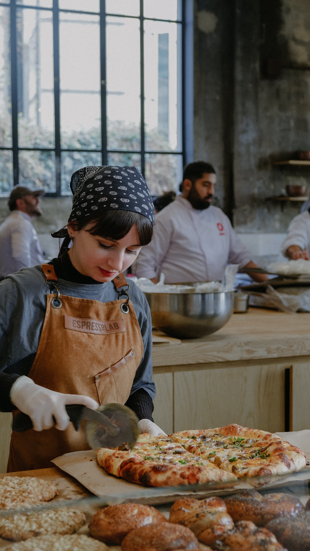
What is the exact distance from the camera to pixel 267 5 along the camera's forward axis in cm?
677

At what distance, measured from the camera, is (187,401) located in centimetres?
223

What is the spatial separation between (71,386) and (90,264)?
327mm

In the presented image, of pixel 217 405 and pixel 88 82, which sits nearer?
pixel 217 405

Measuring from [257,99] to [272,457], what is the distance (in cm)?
644

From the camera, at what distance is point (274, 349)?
7.69 ft

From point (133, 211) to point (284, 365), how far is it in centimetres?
144

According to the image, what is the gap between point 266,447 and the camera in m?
1.18

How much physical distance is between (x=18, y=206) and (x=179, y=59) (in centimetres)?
333

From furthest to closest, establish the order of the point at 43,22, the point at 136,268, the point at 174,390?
the point at 43,22 > the point at 174,390 > the point at 136,268

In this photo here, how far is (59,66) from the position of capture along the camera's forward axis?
21.7 ft

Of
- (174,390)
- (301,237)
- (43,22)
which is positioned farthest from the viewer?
(43,22)

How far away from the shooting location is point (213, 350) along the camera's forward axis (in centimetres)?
226

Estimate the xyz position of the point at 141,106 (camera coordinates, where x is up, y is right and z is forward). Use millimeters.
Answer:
(2249, -176, 6965)

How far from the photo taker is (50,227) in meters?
6.67

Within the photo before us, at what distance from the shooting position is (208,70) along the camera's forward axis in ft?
22.5

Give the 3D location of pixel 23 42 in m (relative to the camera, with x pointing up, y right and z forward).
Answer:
(2.89, -1.63, 6.49)

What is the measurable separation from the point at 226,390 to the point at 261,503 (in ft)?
5.16

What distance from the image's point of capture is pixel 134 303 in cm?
149

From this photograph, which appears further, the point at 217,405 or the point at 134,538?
the point at 217,405

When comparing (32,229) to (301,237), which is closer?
(301,237)

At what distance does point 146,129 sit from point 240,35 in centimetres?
169

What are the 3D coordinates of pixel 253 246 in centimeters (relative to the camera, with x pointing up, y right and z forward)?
(38, 130, 694)
